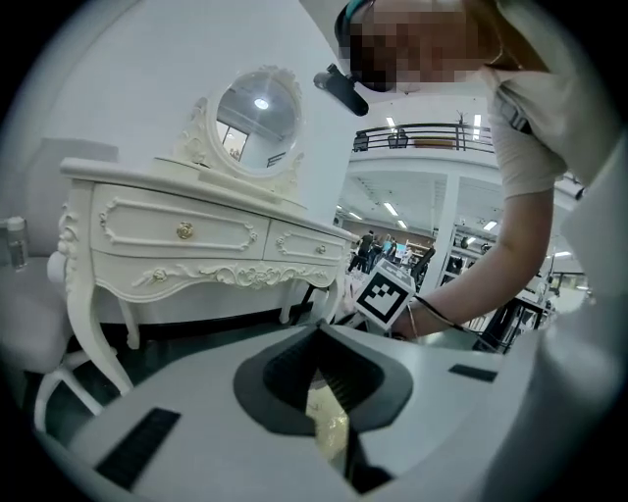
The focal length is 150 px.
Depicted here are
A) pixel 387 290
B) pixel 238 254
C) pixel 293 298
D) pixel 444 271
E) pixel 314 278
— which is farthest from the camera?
pixel 444 271

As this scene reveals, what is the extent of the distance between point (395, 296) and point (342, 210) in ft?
16.881

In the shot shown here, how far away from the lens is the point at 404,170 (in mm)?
2318

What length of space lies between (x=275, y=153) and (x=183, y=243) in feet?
2.381

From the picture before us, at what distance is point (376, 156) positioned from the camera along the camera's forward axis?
2.602m

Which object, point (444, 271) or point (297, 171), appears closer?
point (297, 171)

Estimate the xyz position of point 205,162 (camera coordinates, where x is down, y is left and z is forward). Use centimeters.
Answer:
(-37.5, 45.6, 48.1)

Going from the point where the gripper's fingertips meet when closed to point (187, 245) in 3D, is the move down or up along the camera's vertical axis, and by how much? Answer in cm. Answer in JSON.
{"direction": "up", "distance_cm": 6.5}

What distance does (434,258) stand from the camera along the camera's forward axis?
1981mm

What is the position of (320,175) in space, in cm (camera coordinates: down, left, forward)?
(-52.5, -4.0, 96.1)

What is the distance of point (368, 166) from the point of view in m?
2.789

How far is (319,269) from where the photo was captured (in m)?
0.566

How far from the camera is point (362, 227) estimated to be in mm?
5606

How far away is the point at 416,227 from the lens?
16.361ft

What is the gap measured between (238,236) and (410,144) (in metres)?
3.595

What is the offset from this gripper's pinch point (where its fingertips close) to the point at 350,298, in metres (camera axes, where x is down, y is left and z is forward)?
(0.207, -0.191, 0.672)

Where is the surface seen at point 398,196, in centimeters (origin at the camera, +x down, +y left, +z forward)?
(-159.6, -244.3, 381.3)

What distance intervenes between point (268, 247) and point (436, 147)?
11.852 feet

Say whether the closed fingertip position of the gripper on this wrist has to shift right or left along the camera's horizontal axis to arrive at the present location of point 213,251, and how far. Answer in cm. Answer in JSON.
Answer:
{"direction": "left", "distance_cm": 23.4}

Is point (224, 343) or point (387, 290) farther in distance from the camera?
point (224, 343)

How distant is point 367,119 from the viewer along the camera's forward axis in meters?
3.581

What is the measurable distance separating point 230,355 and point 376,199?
198.79 inches

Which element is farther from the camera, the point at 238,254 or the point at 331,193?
the point at 331,193

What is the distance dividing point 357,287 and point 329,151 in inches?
37.90

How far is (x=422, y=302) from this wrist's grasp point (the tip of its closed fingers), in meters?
0.178

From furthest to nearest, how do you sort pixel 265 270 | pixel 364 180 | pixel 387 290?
1. pixel 364 180
2. pixel 265 270
3. pixel 387 290

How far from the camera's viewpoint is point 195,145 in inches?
16.81
